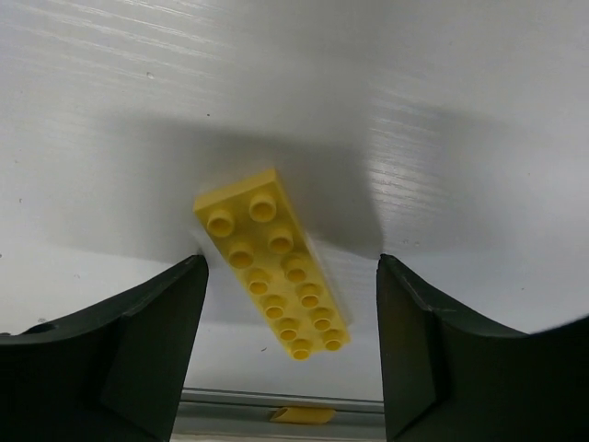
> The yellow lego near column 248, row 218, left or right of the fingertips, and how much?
1.0 cm left
